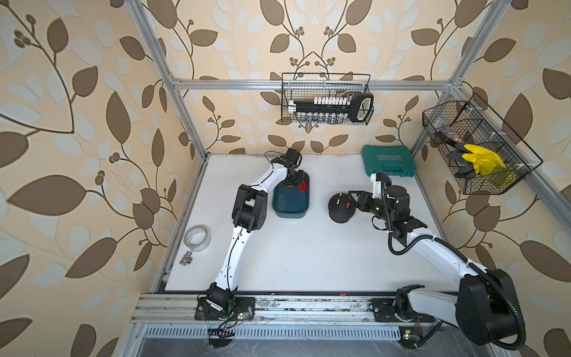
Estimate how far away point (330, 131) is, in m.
1.146
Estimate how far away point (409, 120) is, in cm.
109.3
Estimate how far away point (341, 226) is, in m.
0.959
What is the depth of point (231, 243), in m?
0.672
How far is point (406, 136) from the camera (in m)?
1.168
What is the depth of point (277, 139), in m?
1.183
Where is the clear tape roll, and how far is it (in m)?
(197, 237), 0.924 m
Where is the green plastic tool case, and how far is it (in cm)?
(395, 160), 113.7 cm
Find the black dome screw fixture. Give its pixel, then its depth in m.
(338, 208), 0.903 m
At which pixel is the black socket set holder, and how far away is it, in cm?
(333, 109), 86.0 cm
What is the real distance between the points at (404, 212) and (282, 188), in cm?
60.0
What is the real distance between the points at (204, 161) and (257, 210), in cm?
72.7
